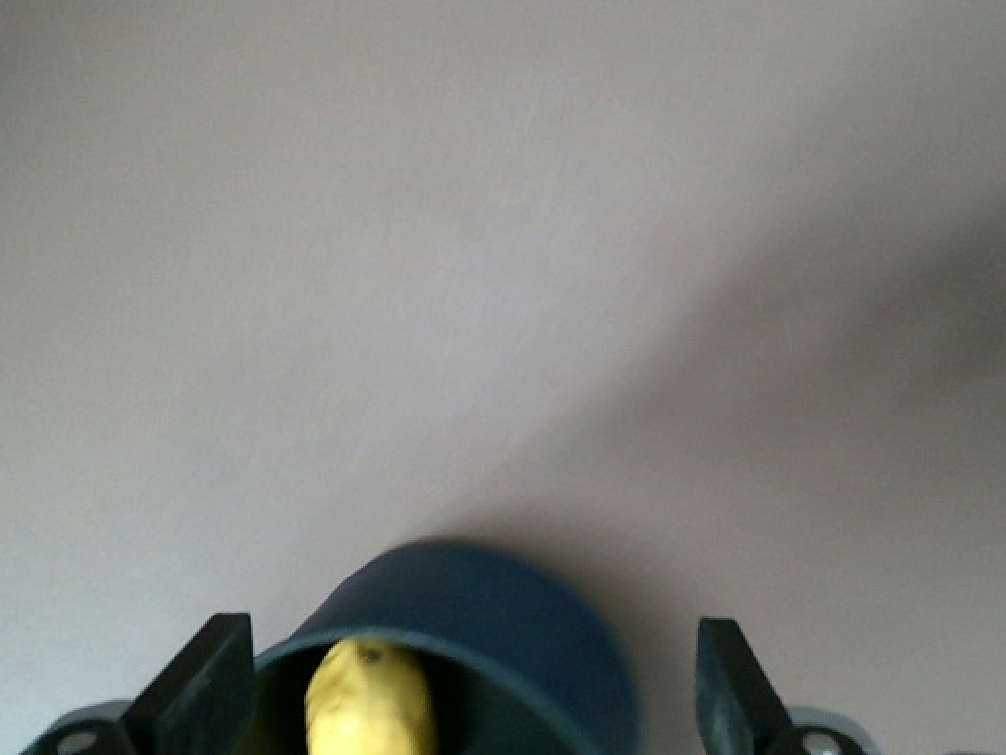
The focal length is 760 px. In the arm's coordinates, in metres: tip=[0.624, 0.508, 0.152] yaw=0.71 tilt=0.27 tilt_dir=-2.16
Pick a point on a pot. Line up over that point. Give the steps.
Pot: at (546, 636)
Spot straight below the gripper: (598, 435)
Error right in the image ≈ -0.013 m
Error up in the image ≈ -0.068 m
Image right, in the arm's axes = (cos(yaw), sin(yaw)) = (cos(0.71), sin(0.71)) = (0.758, 0.652)
Image up, in the arm's axes = (-sin(yaw), cos(yaw)) = (-0.652, 0.758)
Move = error right × image right + error up × image up = -0.013 × (0.758, 0.652) + (-0.068) × (-0.652, 0.758) = (0.034, -0.060) m
New position = tip + move = (0.624, 0.508) + (0.034, -0.060) = (0.658, 0.448) m
Length of the move = √(0.034² + (-0.060)²) = 0.069 m
Lined up to begin with (within 0.02 m)? 0.069 ≥ 0.02, so no
